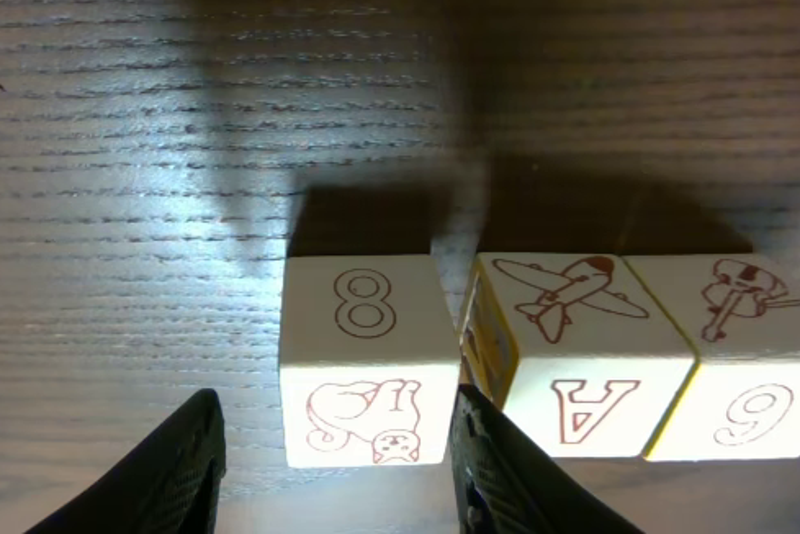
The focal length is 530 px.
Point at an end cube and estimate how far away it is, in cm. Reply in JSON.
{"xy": [758, 356], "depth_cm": 8.8}
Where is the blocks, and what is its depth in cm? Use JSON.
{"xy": [365, 361], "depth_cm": 8.5}
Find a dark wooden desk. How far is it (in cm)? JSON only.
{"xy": [56, 141], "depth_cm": 9.4}
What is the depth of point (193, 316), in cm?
11.8
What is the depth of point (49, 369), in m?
0.127
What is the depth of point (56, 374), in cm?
12.7
